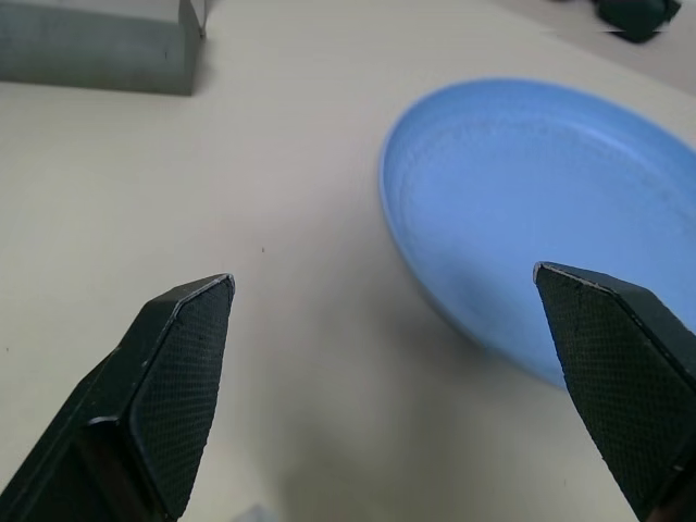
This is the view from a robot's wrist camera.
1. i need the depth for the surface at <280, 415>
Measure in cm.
around 14.3 centimetres
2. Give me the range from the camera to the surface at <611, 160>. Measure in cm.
around 25.8 centimetres
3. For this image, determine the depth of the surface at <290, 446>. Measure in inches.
around 5.5 inches
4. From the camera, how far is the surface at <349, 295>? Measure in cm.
around 17.6 centimetres
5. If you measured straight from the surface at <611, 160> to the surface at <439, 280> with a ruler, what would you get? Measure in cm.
around 16.0 centimetres
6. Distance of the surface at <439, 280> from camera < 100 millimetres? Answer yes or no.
no
